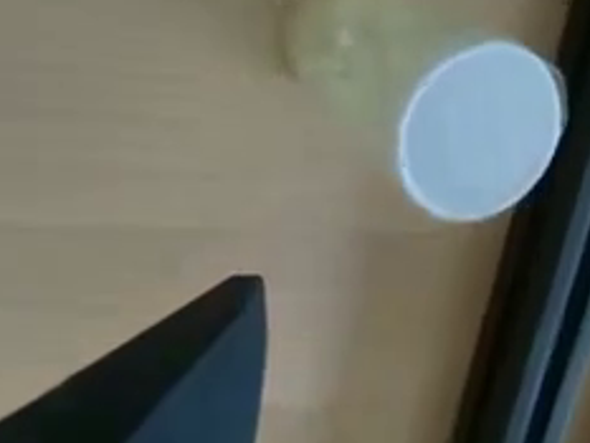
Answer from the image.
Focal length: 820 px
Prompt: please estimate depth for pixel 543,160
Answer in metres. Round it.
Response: Roughly 0.12 m from the viewpoint.

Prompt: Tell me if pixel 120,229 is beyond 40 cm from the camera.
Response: No.

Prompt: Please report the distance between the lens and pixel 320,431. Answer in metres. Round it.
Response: Pixel 320,431 sits about 0.21 m away.

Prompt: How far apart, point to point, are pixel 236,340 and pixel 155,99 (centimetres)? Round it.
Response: About 8 cm, straight-line.

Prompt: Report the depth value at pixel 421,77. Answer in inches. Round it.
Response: Around 4 in.

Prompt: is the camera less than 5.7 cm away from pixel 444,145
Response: No.

